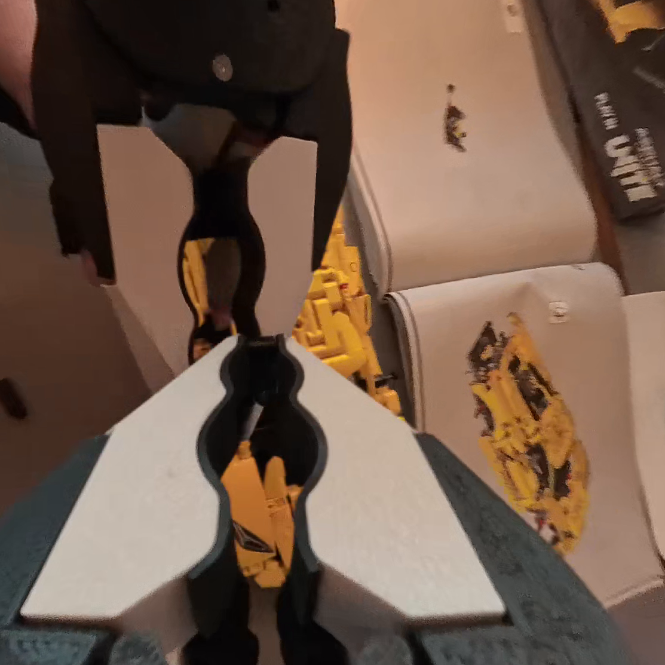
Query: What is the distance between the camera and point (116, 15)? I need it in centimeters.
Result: 12.0cm
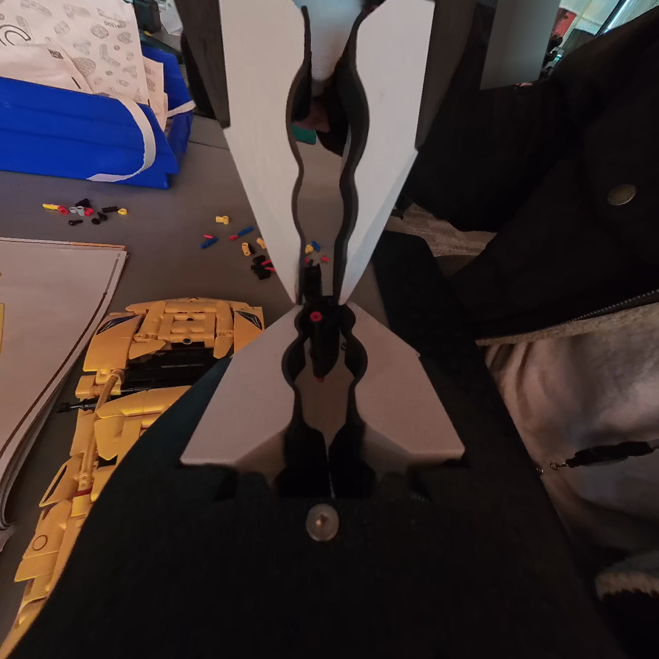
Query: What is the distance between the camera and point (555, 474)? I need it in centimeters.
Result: 26.1cm
